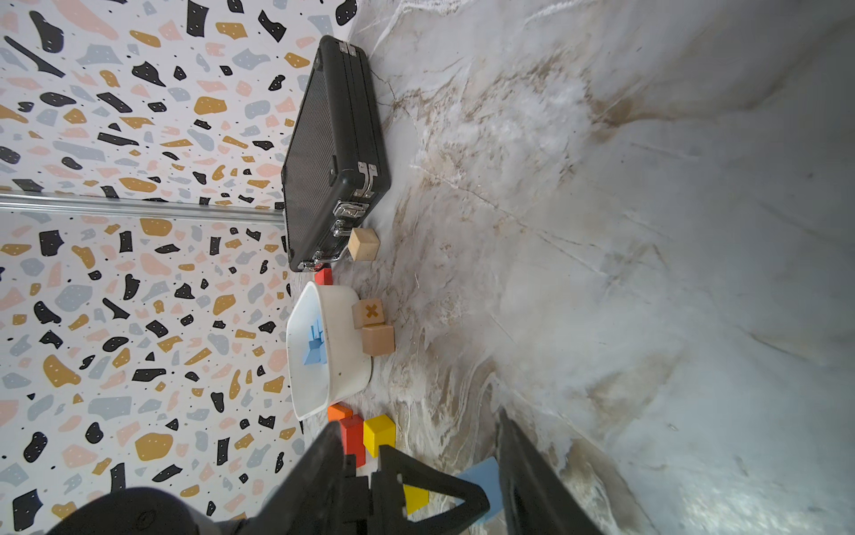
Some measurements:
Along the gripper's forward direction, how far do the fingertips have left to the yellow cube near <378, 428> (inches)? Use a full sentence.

The forward distance from the fingertips along the tool axis to the yellow cube near <378, 428> is 7.0 inches.

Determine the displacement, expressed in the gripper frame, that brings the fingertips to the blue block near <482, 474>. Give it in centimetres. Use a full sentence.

In the gripper's own frame, the offset from the fingertips to the blue block near <482, 474> is 4.5 centimetres to the right, 14.3 centimetres down and 7.3 centimetres forward.

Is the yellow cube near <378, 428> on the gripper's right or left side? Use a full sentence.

To bring the tool in line with the yellow cube near <378, 428>, nudge it left.

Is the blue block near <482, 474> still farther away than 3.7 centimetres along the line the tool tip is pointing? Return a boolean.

True

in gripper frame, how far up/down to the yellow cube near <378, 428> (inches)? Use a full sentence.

For the arm to point straight at the yellow cube near <378, 428>, its up/down shift in gripper coordinates is 9.3 inches down.

